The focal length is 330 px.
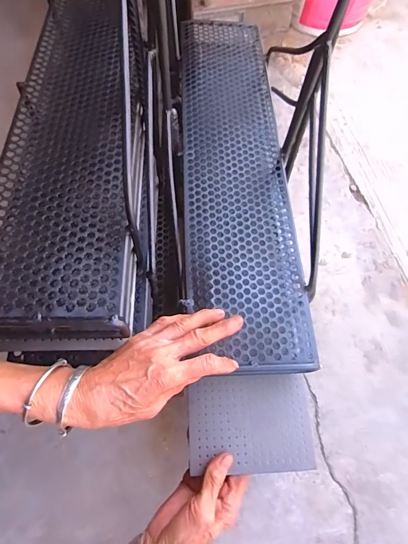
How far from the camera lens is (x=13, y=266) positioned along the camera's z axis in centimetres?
30.4

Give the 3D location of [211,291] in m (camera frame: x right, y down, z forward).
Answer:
(0.009, 0.023, 0.386)

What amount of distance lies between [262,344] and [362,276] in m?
0.312

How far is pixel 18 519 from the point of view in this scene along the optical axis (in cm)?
44.7

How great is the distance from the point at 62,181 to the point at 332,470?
0.511 metres

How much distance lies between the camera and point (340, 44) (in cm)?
90.4

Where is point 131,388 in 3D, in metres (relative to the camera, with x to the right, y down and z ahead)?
(-0.064, 0.102, 0.289)

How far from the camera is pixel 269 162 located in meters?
0.474

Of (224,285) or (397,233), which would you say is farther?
(397,233)

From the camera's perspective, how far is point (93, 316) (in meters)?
0.288

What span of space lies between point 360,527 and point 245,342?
1.011 ft

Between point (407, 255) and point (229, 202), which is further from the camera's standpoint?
point (407, 255)

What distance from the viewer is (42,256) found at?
1.021 ft

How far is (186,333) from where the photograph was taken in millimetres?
337

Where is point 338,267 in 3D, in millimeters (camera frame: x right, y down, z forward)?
(241, -8, 588)

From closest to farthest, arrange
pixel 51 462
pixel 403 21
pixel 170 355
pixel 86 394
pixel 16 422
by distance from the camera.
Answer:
pixel 86 394, pixel 170 355, pixel 51 462, pixel 16 422, pixel 403 21

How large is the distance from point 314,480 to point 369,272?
0.345 meters

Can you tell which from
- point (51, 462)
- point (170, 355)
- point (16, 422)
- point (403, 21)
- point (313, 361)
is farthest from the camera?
point (403, 21)

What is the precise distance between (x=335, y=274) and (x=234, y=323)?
30.5 centimetres

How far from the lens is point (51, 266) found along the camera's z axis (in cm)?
30.8

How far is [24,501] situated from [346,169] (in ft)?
2.612

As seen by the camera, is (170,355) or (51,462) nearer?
(170,355)

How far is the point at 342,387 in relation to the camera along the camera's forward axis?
1.643ft
